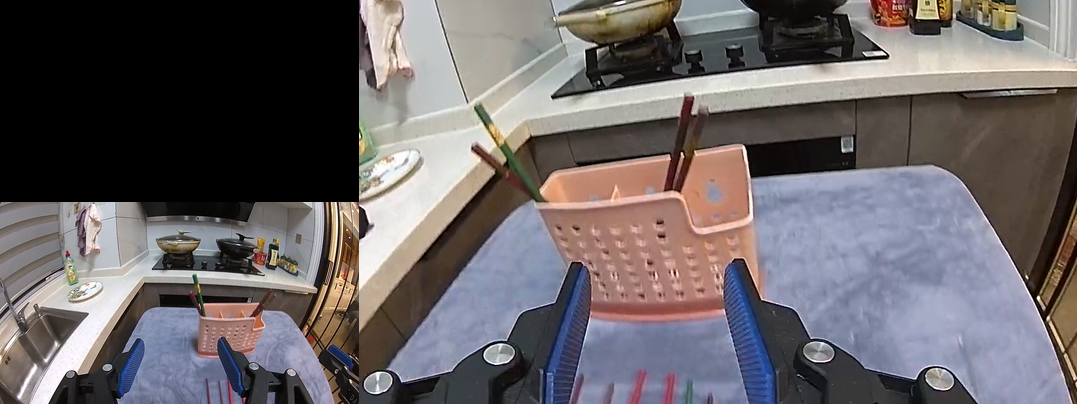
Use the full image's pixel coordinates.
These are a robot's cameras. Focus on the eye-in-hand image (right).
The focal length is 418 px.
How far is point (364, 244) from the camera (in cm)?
51.6
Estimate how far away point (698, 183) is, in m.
0.38
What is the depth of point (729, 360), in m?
0.33
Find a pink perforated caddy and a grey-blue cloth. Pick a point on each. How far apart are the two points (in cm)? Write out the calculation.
Pink perforated caddy: at (654, 238), depth ≈ 34.2 cm
Grey-blue cloth: at (890, 258), depth ≈ 37.8 cm
Difference across the image ≈ 24.6 cm
Depth difference = 37.8 - 34.2 = 3.6 cm
Straight-line distance = √(difference across the image² + depth difference²) = √(24.6² + 3.6²) = 24.9 cm
